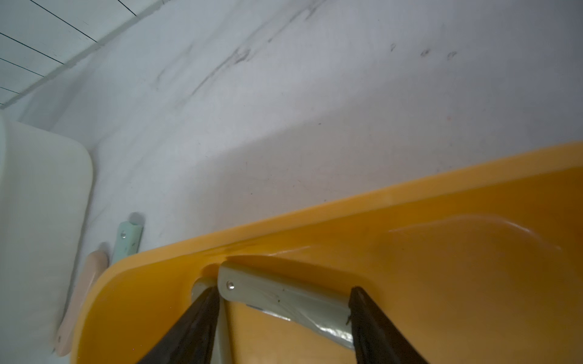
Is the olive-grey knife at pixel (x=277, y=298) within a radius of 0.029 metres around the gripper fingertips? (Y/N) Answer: Y
